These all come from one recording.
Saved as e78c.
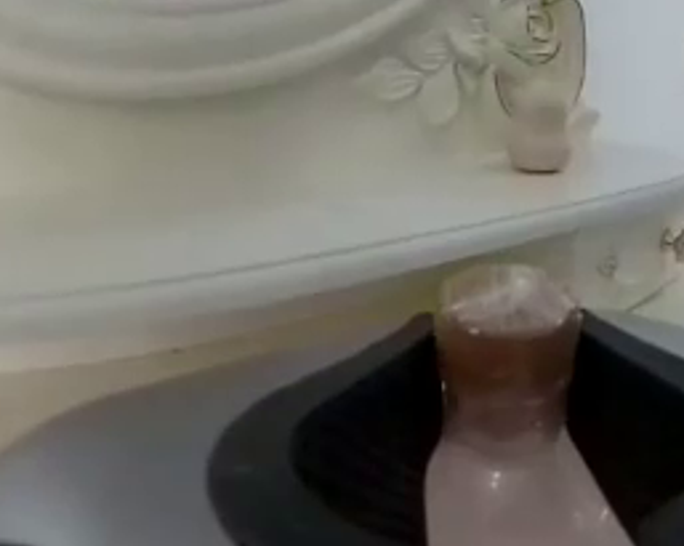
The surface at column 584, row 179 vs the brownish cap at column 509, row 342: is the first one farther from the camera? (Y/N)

Y

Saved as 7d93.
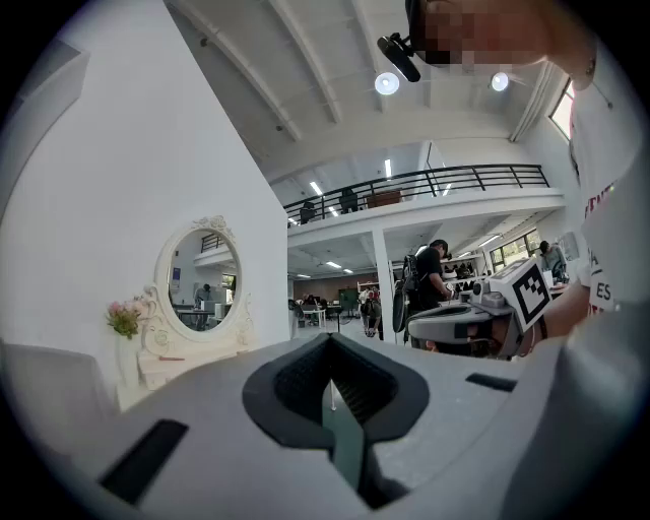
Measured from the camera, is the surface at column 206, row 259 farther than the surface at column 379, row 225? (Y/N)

N

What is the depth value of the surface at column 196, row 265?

0.718 metres

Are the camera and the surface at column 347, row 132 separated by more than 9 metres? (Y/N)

N

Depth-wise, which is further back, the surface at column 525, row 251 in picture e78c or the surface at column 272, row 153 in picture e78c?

the surface at column 272, row 153 in picture e78c

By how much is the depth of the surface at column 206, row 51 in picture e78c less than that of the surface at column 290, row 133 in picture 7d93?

3.563 metres

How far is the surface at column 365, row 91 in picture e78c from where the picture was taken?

0.235 metres

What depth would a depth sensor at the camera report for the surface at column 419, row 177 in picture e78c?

0.252 metres

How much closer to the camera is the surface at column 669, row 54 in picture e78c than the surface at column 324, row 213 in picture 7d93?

3.390 metres

